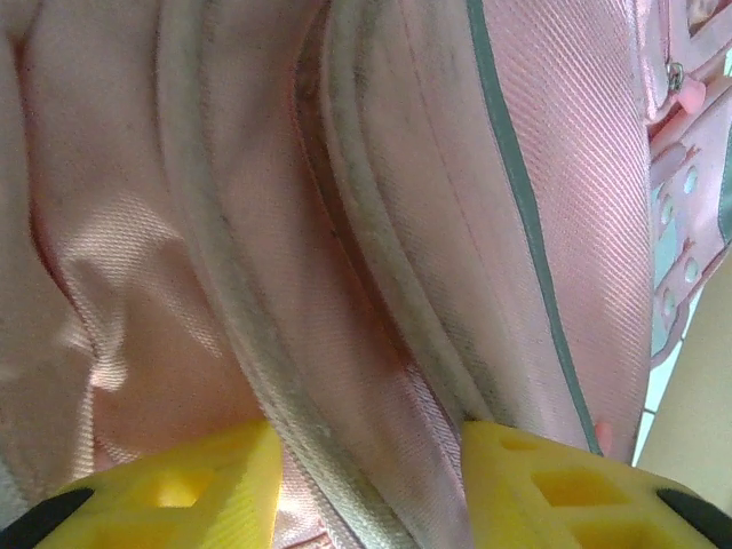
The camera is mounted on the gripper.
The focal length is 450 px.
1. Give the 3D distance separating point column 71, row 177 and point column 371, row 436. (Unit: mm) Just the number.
71
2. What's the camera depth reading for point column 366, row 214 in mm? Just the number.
85
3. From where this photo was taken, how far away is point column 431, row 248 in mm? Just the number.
93
